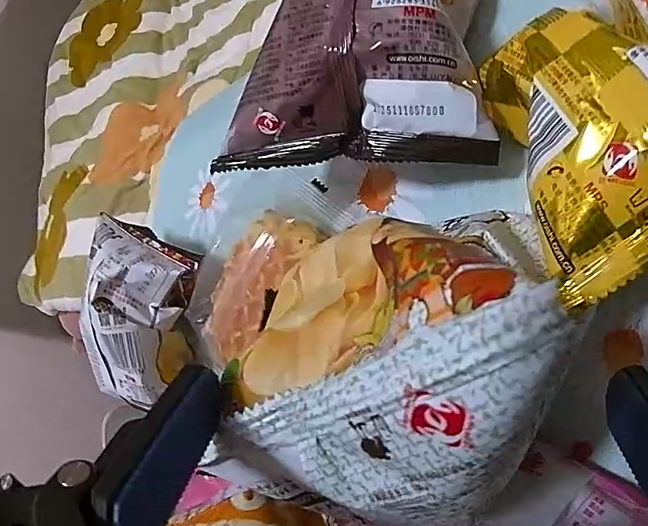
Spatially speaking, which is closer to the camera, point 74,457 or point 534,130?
point 534,130

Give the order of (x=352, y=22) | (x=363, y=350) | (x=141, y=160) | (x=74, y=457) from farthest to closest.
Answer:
1. (x=74, y=457)
2. (x=141, y=160)
3. (x=352, y=22)
4. (x=363, y=350)

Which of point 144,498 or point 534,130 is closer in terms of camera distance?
point 144,498

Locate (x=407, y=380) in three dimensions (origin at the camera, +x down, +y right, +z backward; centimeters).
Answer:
(2.1, 1.5, -8.5)

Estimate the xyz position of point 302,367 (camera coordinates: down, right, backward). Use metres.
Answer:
(0.023, -0.005, -0.105)

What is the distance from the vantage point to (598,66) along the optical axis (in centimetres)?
11.0

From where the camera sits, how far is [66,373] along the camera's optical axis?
1.209 metres

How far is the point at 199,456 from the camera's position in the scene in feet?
0.335

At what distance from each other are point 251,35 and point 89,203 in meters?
0.412

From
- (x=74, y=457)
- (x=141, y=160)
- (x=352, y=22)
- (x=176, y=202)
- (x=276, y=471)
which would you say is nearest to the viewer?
(x=276, y=471)

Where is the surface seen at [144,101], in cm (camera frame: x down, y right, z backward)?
(-31.6, -37.4, -89.0)

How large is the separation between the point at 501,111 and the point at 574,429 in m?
0.118

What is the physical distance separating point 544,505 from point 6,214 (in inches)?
52.76

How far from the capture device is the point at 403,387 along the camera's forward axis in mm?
86

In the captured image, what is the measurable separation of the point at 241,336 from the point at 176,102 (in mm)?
692

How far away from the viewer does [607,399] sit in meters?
0.097

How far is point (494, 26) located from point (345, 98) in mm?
82

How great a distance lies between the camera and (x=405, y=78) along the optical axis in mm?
161

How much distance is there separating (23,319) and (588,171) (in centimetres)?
133.5

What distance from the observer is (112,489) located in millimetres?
72

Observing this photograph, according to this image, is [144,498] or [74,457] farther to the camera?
[74,457]

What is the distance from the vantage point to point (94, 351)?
26.8 centimetres

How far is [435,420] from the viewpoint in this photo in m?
0.085
